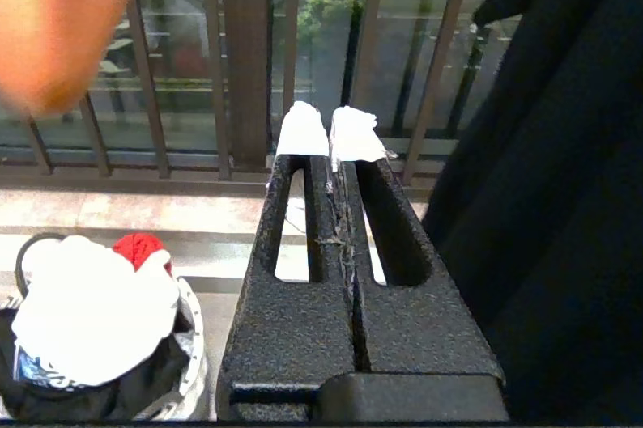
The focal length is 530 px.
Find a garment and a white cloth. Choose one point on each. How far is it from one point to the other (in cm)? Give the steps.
Garment: at (112, 400), depth ~ 80.6 cm
White cloth: at (94, 321), depth ~ 78.5 cm
Gap across the image ~ 13.2 cm
Depth gap = 80.6 - 78.5 = 2.1 cm
Total distance = sqrt(gap across the image**2 + depth gap**2) = sqrt(13.2**2 + 2.1**2) = 13.4 cm
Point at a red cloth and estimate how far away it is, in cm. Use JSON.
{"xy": [137, 244], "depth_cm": 94.2}
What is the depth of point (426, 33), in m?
0.901
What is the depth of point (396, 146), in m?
1.102
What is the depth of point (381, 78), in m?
0.962
